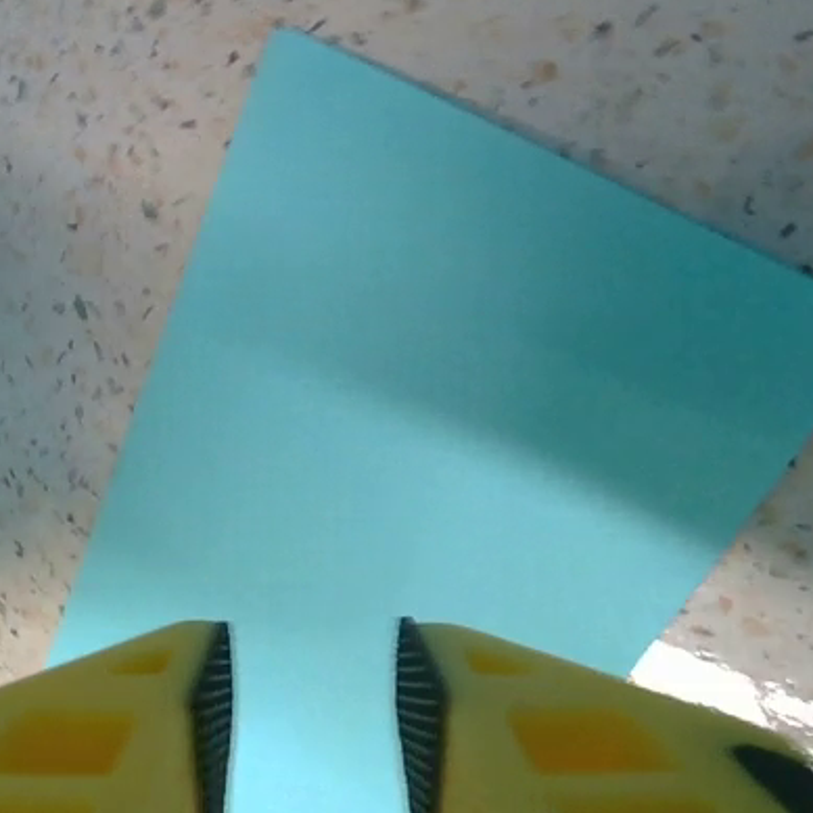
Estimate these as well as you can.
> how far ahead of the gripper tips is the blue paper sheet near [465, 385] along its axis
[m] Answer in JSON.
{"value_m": 0.042}
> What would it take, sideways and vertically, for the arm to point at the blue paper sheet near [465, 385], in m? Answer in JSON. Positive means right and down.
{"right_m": 0.023, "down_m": -0.013}
